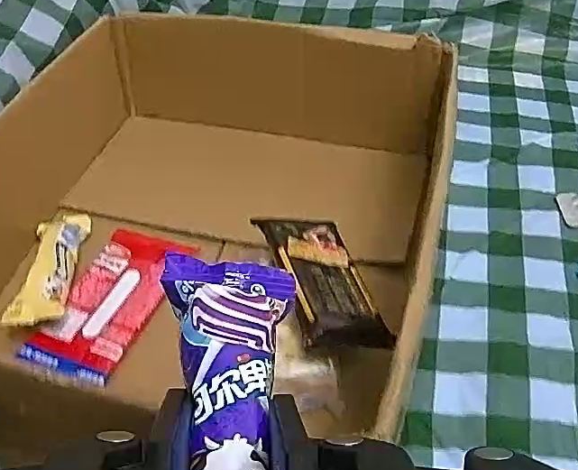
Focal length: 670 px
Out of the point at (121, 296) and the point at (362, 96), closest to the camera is the point at (121, 296).
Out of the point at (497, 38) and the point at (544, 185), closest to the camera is the point at (544, 185).
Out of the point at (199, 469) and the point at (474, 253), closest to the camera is the point at (199, 469).
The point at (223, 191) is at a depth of 49.8 cm.
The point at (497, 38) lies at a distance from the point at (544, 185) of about 21.7 cm.
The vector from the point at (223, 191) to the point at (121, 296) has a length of 12.8 cm.
